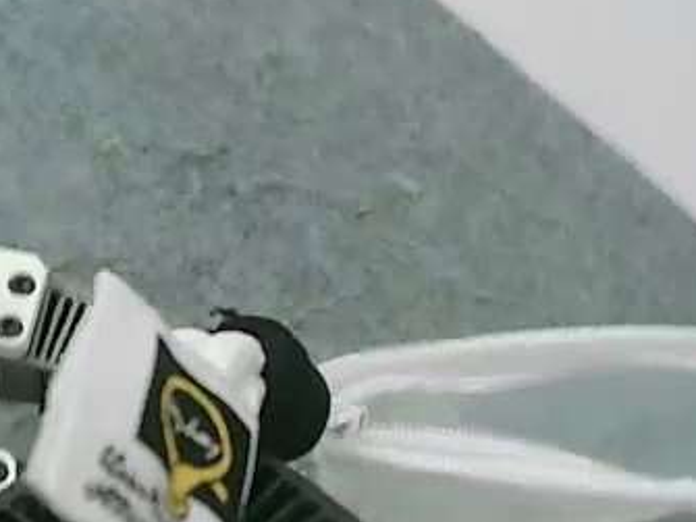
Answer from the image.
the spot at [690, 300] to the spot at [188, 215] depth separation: 8.8 centimeters
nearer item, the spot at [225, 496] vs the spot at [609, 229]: the spot at [225, 496]
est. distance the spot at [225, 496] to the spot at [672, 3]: 48.4 centimeters
